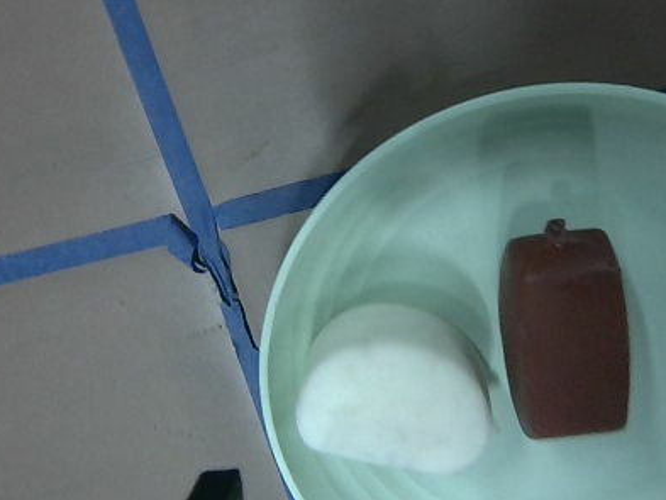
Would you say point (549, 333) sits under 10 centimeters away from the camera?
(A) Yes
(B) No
B
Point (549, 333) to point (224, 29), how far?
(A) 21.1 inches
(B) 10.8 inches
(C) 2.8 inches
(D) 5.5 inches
D
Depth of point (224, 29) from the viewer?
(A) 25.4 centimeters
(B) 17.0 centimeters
A
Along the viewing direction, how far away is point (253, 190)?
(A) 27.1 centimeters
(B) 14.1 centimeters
A
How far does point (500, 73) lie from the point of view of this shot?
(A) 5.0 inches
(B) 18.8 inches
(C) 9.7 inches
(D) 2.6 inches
C
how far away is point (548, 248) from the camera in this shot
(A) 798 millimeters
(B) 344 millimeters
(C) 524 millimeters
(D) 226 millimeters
D
